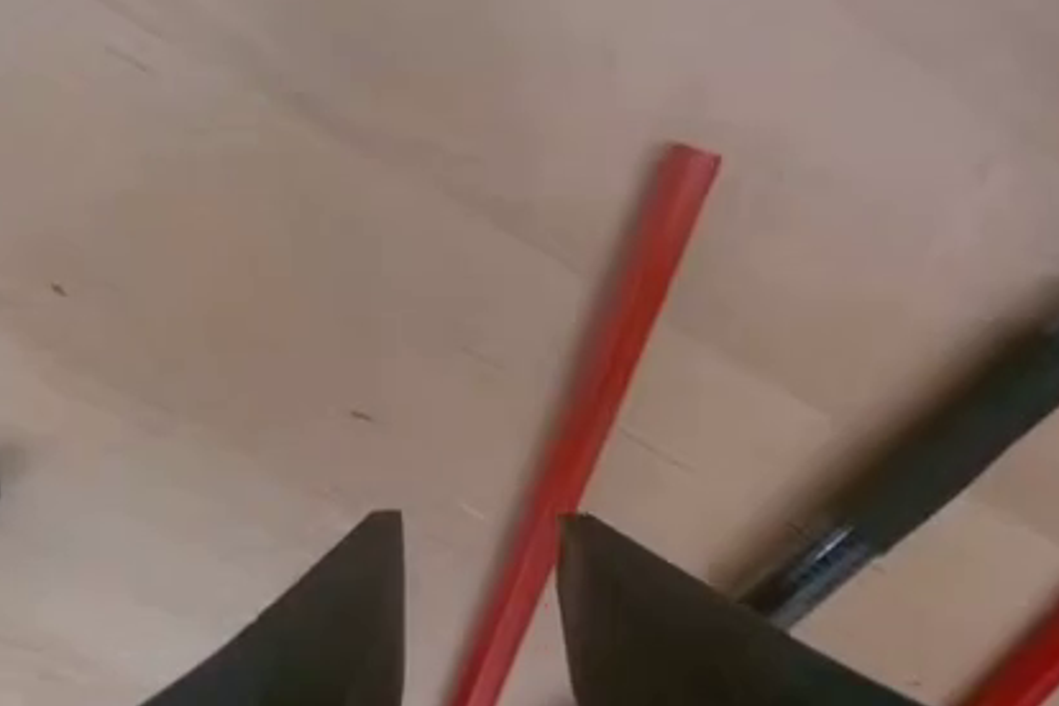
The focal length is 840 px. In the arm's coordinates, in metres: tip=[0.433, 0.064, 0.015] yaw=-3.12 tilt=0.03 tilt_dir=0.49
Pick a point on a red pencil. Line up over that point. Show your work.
Red pencil: pixel (686, 170)
Spot straight below the gripper: (491, 467)
Gap right in the image ~ 0.026 m
Gap up in the image ~ 0.045 m
Image right, in the arm's axes = (cos(yaw), sin(yaw)) = (cos(-3.12), sin(-3.12)) = (-1.000, -0.022)
Image up, in the arm's axes = (-sin(yaw), cos(yaw)) = (0.022, -1.000)
Move = gap right * image right + gap up * image up = 0.026 * (-1.000, -0.022) + 0.045 * (0.022, -1.000) = (-0.025, -0.046) m
Target = tip + move = (0.433, 0.064) + (-0.025, -0.046) = (0.408, 0.018) m
Length of the move = sqrt((-0.025)**2 + (-0.046)**2) = 0.052 m
Lined up before the move (within 0.02 m)? 0.052 >= 0.02, so no
